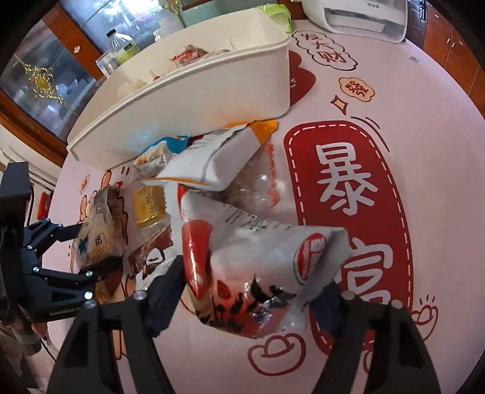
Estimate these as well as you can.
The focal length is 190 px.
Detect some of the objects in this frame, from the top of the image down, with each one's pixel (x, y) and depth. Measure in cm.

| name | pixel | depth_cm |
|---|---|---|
| clear plastic wrapper | [192, 54] | 20.9 |
| clear plastic wrapper | [126, 88] | 21.6 |
| white plastic bin | [146, 100] | 12.8 |
| clear plastic wrapper | [155, 157] | 16.5 |
| white orange snack package | [214, 160] | 9.3 |
| clear plastic wrapper | [256, 189] | 15.5 |
| clear plastic wrapper | [100, 237] | 14.4 |
| clear plastic wrapper | [157, 253] | 14.8 |

